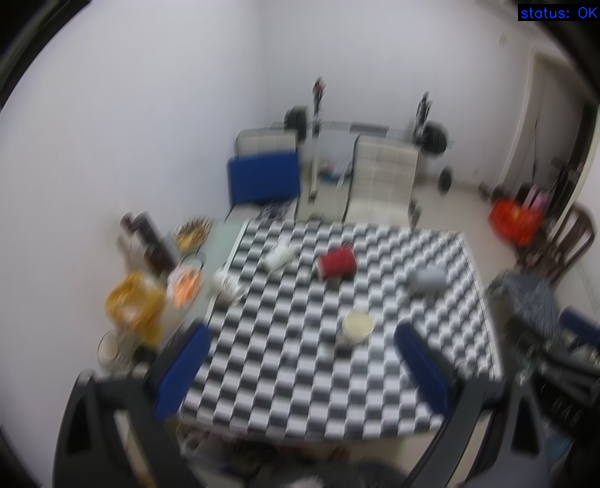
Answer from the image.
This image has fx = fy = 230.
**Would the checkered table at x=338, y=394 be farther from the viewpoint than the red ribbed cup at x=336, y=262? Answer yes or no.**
No.

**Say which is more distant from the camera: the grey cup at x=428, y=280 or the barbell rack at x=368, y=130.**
The barbell rack is deeper.

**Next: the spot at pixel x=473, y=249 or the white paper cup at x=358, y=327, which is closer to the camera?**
The white paper cup at x=358, y=327, I think.

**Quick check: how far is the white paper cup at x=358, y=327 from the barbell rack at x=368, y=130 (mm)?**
Estimated: 1923 mm.

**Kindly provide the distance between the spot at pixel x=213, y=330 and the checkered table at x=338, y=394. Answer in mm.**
approx 379 mm

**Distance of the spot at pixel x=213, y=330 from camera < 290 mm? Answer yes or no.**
No.

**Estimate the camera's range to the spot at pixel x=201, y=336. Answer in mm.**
I'd say 104 mm.

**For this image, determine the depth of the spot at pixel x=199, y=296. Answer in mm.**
Approximately 672 mm.

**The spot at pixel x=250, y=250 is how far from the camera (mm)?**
Depth: 795 mm.

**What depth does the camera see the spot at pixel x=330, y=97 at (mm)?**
Somewhere near 1879 mm.

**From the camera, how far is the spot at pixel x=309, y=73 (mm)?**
It's roughly 1703 mm from the lens.

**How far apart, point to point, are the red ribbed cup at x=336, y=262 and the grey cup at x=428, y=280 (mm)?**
279 mm or so.

